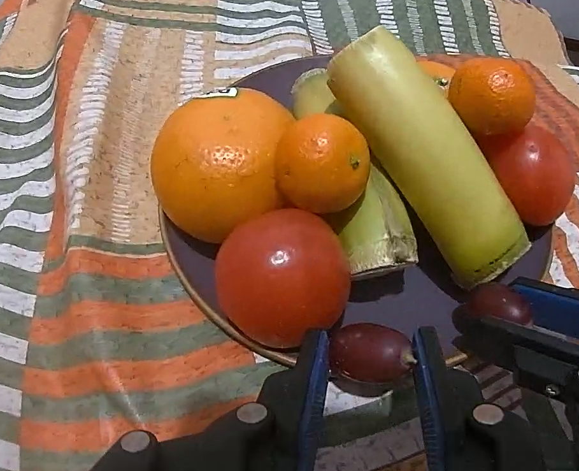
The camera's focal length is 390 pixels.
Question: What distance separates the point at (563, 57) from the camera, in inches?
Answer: 14.1 inches

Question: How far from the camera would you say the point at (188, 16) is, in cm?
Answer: 27.2 centimeters

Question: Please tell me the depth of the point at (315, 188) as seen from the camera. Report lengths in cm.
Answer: 12.5 centimeters

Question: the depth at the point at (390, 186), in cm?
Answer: 14.6 centimeters

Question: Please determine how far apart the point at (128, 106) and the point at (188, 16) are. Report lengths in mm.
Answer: 116 millimeters

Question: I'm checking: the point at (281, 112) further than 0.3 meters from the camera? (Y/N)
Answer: N

